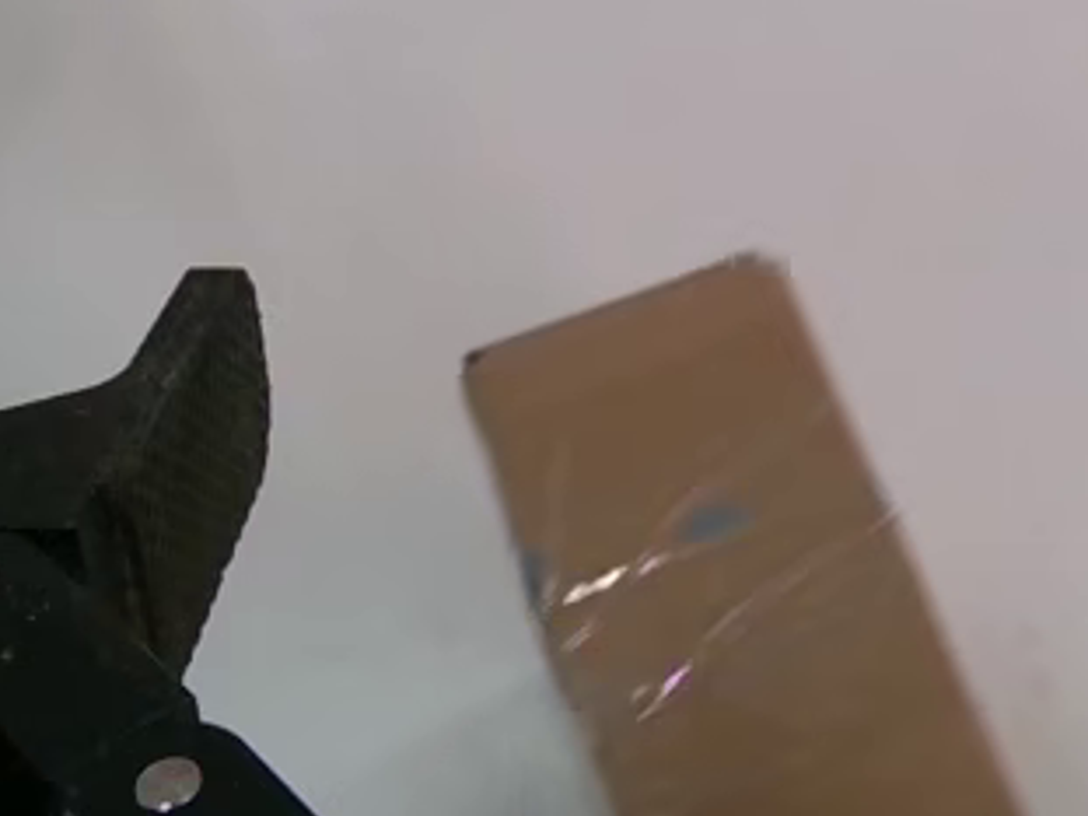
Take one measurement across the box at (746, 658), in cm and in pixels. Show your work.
Real span: about 5.0 cm
Opposite edges: (580, 731), (920, 582)
Span in the image = sqrt((920 - 580)^2 + (731 - 582)^2) = 371 px
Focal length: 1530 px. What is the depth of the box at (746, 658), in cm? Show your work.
Distance from the camera = focal length * real span / span in the image = 1530 * 5.0 / 371 = 20.6 cm
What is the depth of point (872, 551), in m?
0.211
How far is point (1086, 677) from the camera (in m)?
0.454
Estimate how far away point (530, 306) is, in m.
0.499
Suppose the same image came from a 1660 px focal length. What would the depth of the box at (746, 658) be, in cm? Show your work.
Distance from the camera = focal length * real span / span in the image = 1660 * 5.0 / 371 = 22.4 cm
